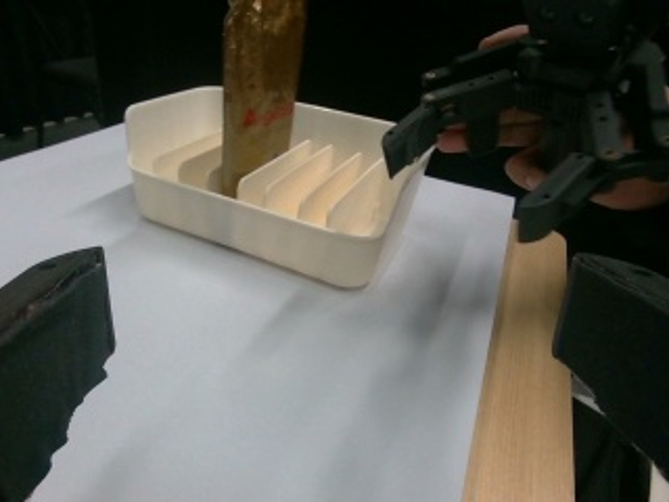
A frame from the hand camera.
What distance is the packet at pixel (262, 84) from the camera at? Give it in inches. Use a full sentence.
The distance from the camera to the packet at pixel (262, 84) is 12.8 inches.
Quick one: depth of the tray at pixel (245, 224)? Give it in inches. Use a full sentence.
The z-distance from the camera to the tray at pixel (245, 224) is 13.1 inches.
Give the depth of the spot at pixel (9, 463) relative to the camera. Give it in inches. Use a full sentence.
Seen from the camera, the spot at pixel (9, 463) lies at a depth of 2.3 inches.
how far away is the spot at pixel (59, 218) from the camera in this shot
Give it in inches. Tell me briefly.
The depth at the spot at pixel (59, 218) is 14.4 inches.
